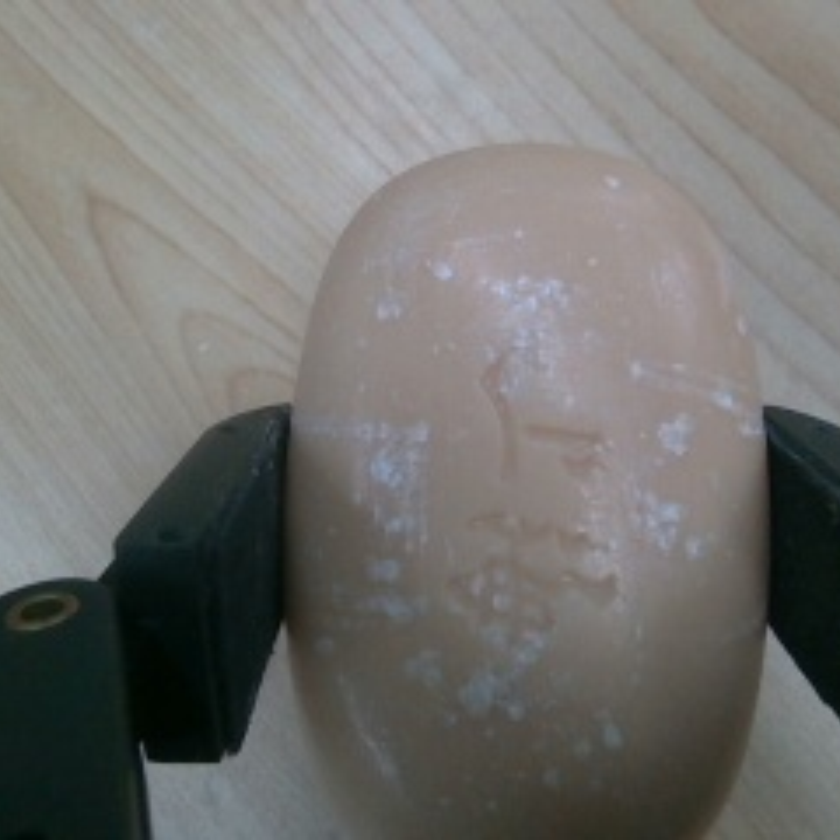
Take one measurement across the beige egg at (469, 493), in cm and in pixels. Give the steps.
Physical size ≈ 5.0 cm
Endpoints: (288, 493), (764, 493)
Size in pixels = 764 - 288 = 476 px
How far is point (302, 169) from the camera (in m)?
0.145
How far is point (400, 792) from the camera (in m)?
0.072
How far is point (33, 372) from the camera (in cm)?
14.3
